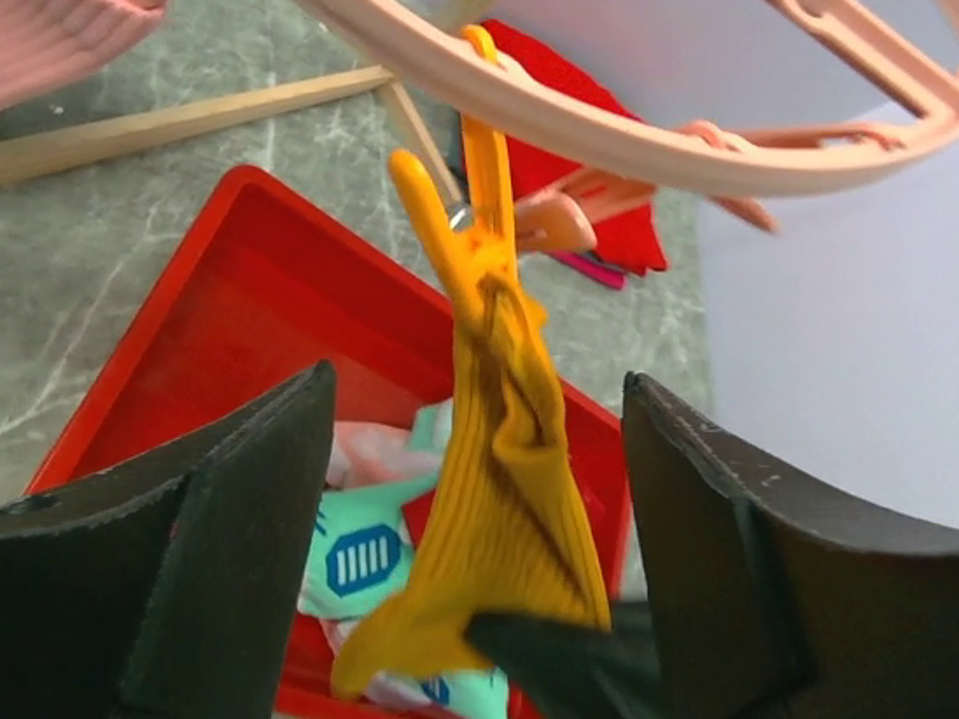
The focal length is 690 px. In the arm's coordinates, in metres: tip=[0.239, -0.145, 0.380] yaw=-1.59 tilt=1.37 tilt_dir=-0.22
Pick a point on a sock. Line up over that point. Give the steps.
Sock: pixel (504, 544)
Where the gripper would land: (54, 508)
Gap right in the picture ≈ 0.044 m
Gap up in the picture ≈ -0.030 m
Picture right, in the arm's axes = (cos(yaw), sin(yaw)) = (cos(-1.59), sin(-1.59)) = (-0.019, -1.000)
Picture up, in the arm's axes = (-sin(yaw), cos(yaw)) = (1.000, -0.019)
Move = gap right × picture right + gap up × picture up = 0.044 × (-0.019, -1.000) + (-0.030) × (1.000, -0.019) = (-0.031, -0.043) m
Goal = tip + move = (0.239, -0.145) + (-0.031, -0.043) = (0.208, -0.188) m
Distance to move = √((-0.031)² + (-0.043)²) = 0.053 m
Already lined up (within 0.02 m)? 0.053 ≥ 0.02, so no
